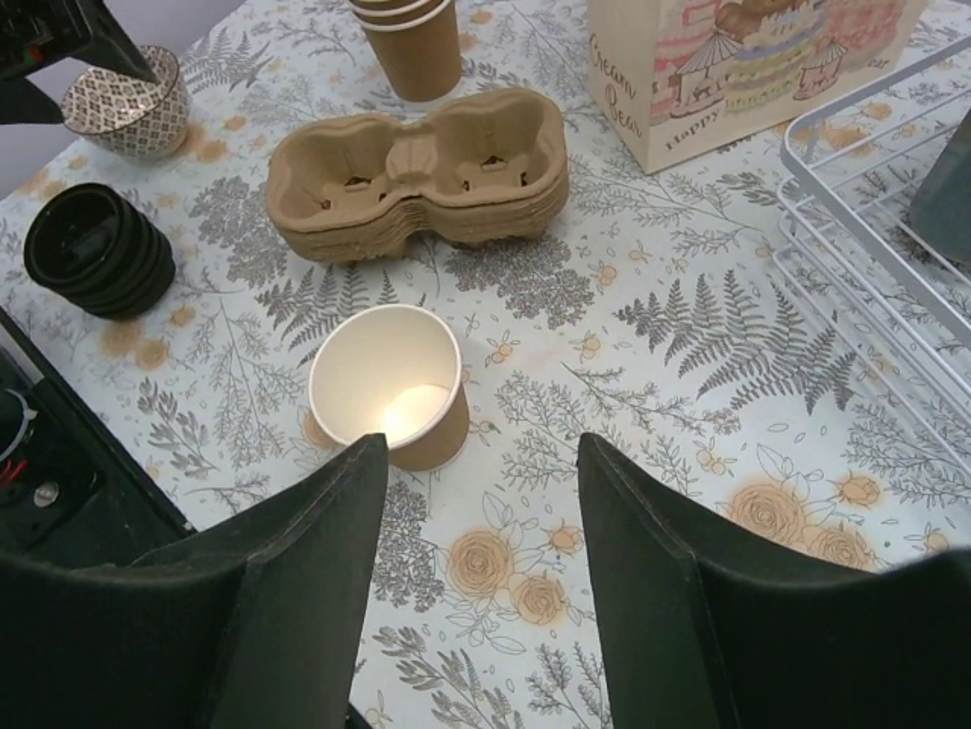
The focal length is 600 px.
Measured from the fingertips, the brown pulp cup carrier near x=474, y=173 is 0.35 meters away.
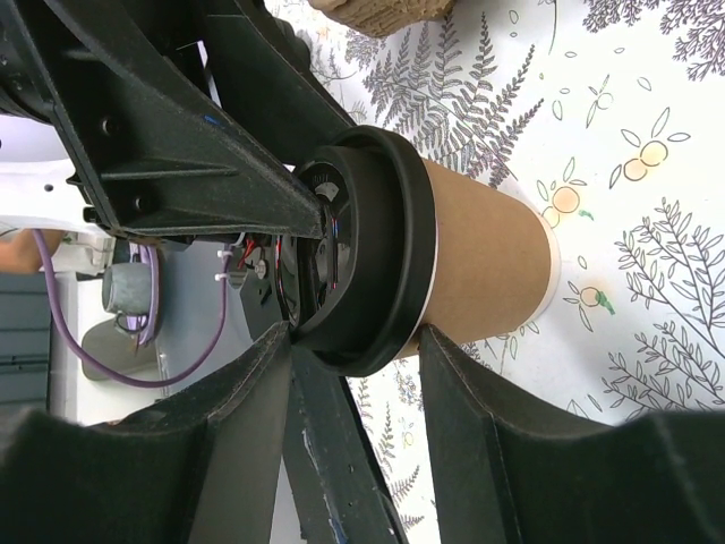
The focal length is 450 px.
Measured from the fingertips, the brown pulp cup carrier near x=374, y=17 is 0.16 meters away.
